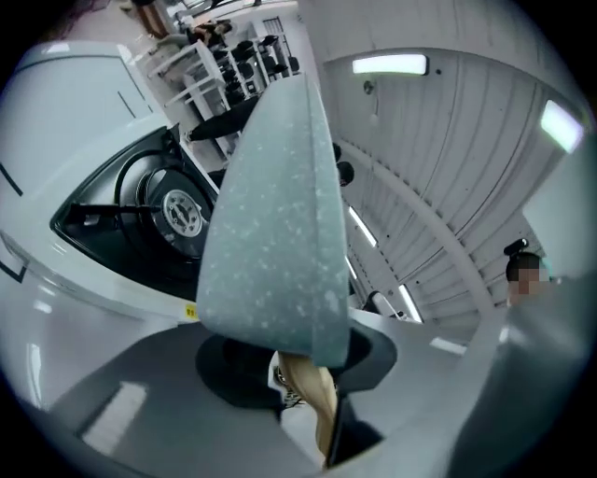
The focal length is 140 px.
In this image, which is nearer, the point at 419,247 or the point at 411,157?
the point at 411,157

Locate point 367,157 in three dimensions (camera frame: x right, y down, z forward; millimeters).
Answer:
(1506, -1688, 2580)

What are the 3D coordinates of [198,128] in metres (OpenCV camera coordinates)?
(-1.235, -1.365, 1.294)

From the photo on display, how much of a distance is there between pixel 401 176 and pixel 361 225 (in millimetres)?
1571

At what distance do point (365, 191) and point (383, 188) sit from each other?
0.784 metres

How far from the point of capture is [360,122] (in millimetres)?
2287

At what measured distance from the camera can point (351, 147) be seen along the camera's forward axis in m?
2.966

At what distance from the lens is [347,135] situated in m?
2.980

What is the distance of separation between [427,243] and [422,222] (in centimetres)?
36.5

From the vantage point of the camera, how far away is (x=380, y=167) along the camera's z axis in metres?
2.317

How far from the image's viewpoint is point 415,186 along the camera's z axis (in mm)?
1740

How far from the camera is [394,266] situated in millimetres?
3097

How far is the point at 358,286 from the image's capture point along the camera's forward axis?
492.1 centimetres

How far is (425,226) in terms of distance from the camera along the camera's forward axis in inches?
71.24

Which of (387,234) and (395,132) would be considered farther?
(387,234)

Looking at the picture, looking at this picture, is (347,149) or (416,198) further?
(347,149)

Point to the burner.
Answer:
(173, 210)

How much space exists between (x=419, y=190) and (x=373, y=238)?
145.6cm
